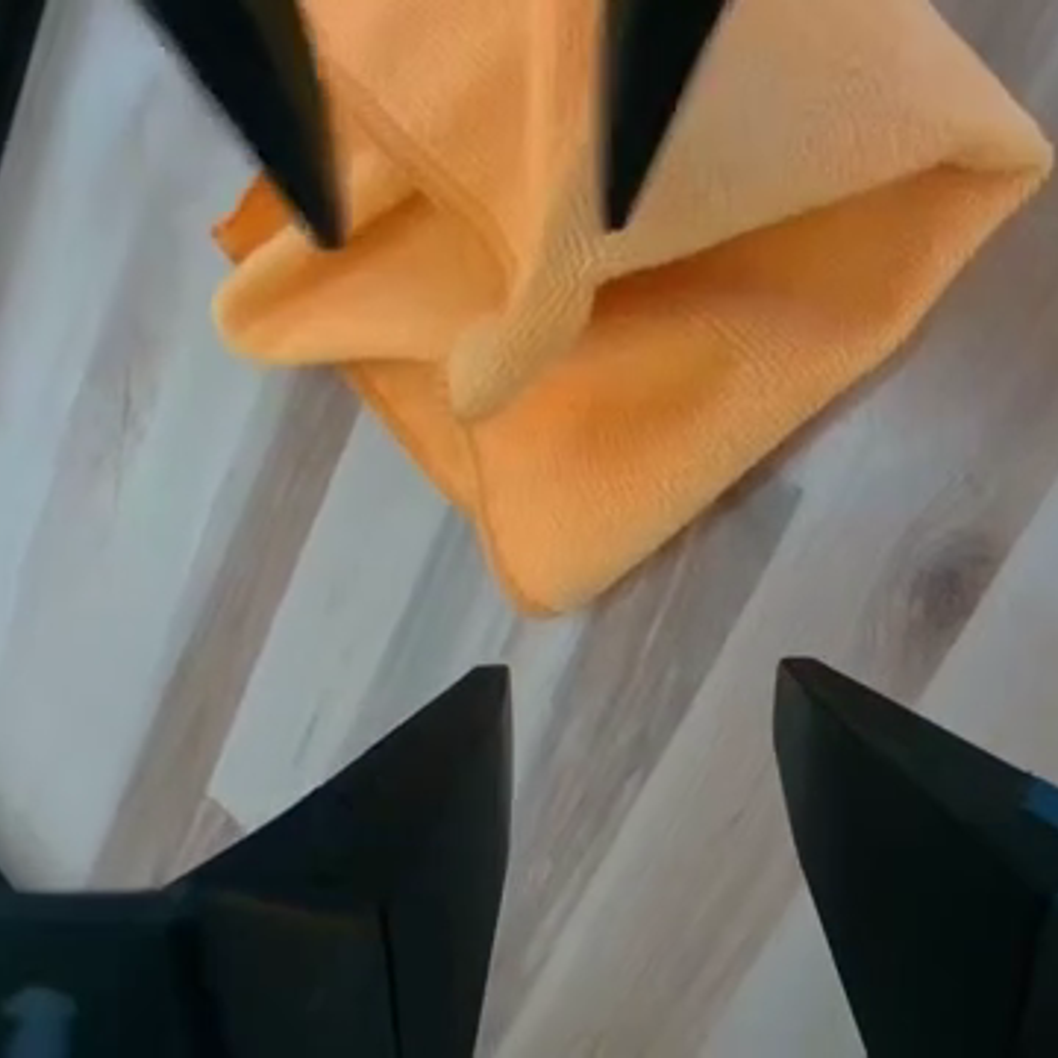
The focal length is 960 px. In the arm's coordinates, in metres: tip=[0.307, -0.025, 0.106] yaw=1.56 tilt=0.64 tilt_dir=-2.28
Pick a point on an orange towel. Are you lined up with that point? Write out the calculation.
Orange towel: pixel (844, 130)
Where the gripper would land if lowered straight down: (858, 644)
Gap right in the image ~ 0.009 m
Gap up in the image ~ 0.098 m
Image right, in the arm's axes = (cos(yaw), sin(yaw)) = (cos(1.56), sin(1.56)) = (0.011, 1.000)
Image up, in the arm's axes = (-sin(yaw), cos(yaw)) = (-1.000, 0.011)
Move = gap right * image right + gap up * image up = 0.009 * (0.011, 1.000) + 0.098 * (-1.000, 0.011) = (-0.098, 0.010) m
Target = tip + move = (0.307, -0.025) + (-0.098, 0.010) = (0.209, -0.015) m
Distance to move = sqrt((-0.098)**2 + 0.010**2) = 0.099 m
Lined up (within 0.02 m)? 0.099 >= 0.02, so no
